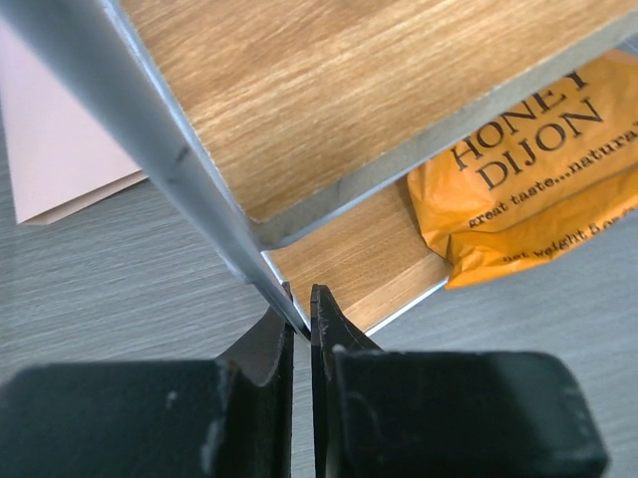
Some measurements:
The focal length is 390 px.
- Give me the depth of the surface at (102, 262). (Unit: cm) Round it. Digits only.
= 31
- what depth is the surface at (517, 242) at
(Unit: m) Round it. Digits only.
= 0.24
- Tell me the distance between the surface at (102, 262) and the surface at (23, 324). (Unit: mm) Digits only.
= 74
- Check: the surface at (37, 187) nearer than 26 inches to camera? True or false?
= True
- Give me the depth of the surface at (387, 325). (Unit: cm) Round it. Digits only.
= 28
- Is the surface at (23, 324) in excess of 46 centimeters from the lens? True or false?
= False
